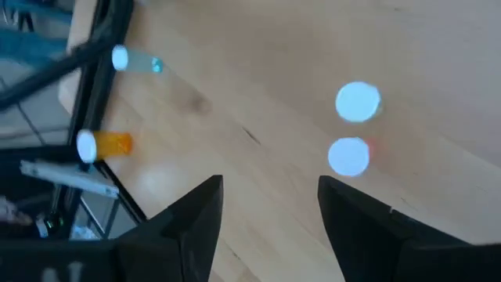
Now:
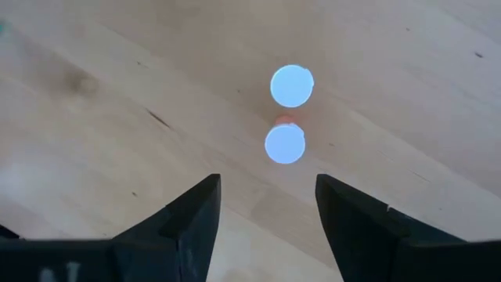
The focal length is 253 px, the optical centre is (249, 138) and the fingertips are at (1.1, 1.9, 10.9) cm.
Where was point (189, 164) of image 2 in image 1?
[271, 178]
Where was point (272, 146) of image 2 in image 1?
[334, 157]
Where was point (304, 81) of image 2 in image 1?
[369, 96]
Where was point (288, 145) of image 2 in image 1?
[351, 158]
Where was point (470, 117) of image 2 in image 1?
out of view
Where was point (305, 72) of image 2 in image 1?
[371, 88]
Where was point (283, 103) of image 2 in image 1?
[348, 117]
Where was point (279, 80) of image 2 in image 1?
[344, 96]
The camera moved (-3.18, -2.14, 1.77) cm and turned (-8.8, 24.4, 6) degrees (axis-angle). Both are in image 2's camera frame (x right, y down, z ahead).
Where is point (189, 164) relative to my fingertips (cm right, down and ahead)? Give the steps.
Same point in image 1: (271, 178)
Lens distortion: small
With the camera's turn undone = (271, 178) rotated by (8.8, -24.4, -6) degrees = (162, 143)
Parallax in x = 162 − 189 = -27 px
Pixels from centre = 162 − 249 = -87 px
Depth = (focal length × move right − pixels from centre × move ahead) ÷ parallax = (253 × (-3.18) − (-87) × 1.77) ÷ (-27) = (-804.54 − (-153.99)) ÷ (-27) = -650.55 ÷ (-27) = 24.1 cm
Right of the camera = (x − centre x) × depth ÷ focal length = (189 − 249) × 24.1 ÷ 253 = -5.7 cm
Down from the camera = (y − centre y) × depth ÷ focal length = (164 − 138) × 24.1 ÷ 253 = 2.5 cm
From the fingertips = (right, down, depth) − fingertips = (-5.7, 2.5, 24.1) − (1.1, 1.9, 10.9) = (-6.8, 0.6, 13.2) cm
Between the fingers? no
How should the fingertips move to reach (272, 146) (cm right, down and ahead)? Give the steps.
Same point in image 1: (334, 157)
Lens distortion: small
With the camera's turn undone = (334, 157) rotated by (8.8, -24.4, -6) degrees = (223, 115)
Parallax in x = 223 − 272 = -49 px
Pixels from centre = 223 − 249 = -26 px
Depth = (focal length × move right − pixels from centre × move ahead) ÷ parallax = (253 × (-3.18) − (-26) × 1.77) ÷ (-49) = (-804.54 − (-46.02)) ÷ (-49) = -758.52 ÷ (-49) = 15.5 cm
Right of the camera = (x − centre x) × depth ÷ focal length = (272 − 249) × 15.5 ÷ 253 = 1.4 cm
Down from the camera = (y − centre y) × depth ÷ focal length = (146 − 138) × 15.5 ÷ 253 = 0.5 cm
From the fingertips = (right, down, depth) − fingertips = (1.4, 0.5, 15.5) − (1.1, 1.9, 10.9) = (0.3, -1.4, 4.6) cm
Between the fingers? no
